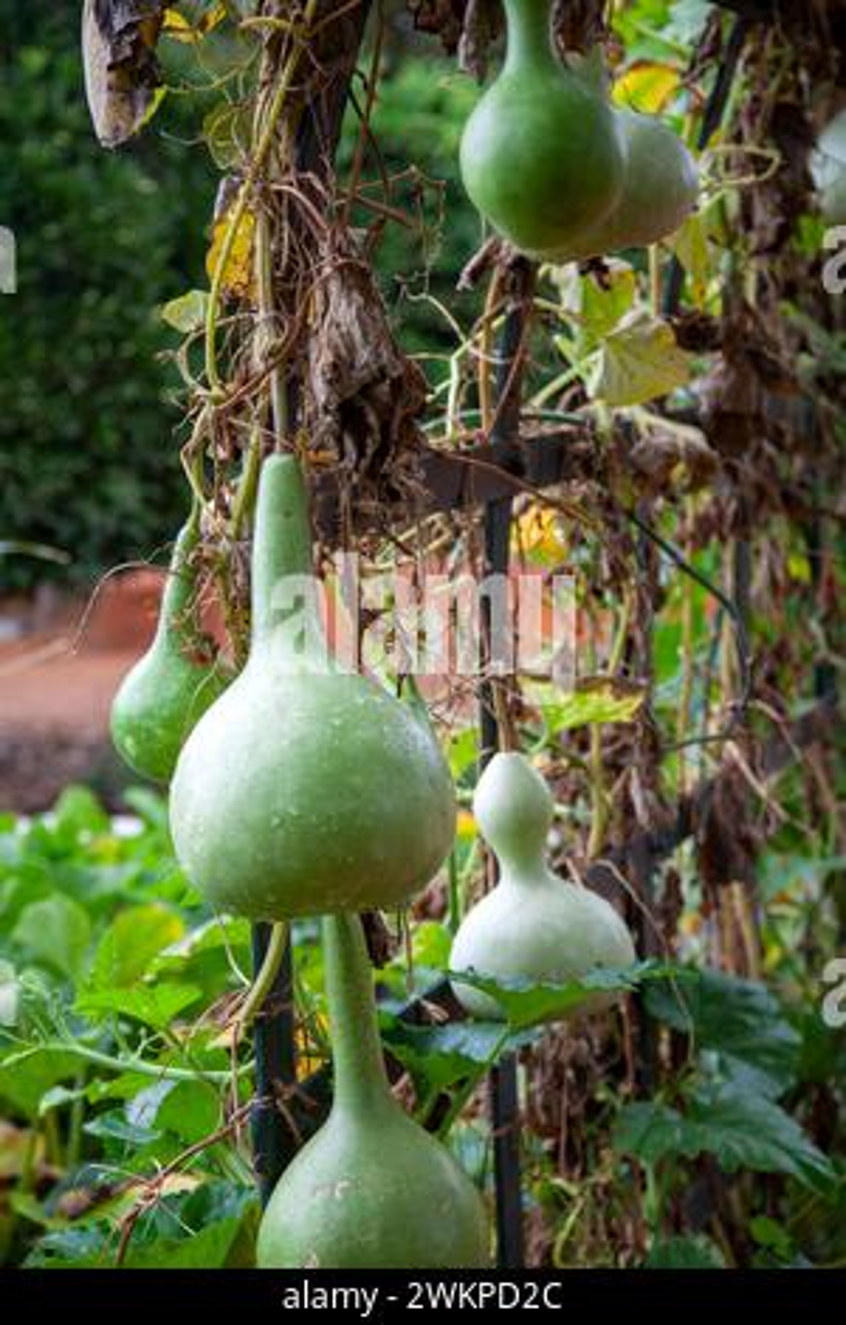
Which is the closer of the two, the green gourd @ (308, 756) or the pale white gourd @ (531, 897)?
the green gourd
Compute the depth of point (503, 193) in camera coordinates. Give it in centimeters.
around 205.1 centimeters
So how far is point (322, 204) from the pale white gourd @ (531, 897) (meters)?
around 0.650 meters
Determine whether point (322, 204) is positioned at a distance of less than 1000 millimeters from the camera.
no
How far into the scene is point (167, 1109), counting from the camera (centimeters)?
around 226.3 centimeters
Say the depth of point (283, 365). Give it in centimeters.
around 207.4 centimeters
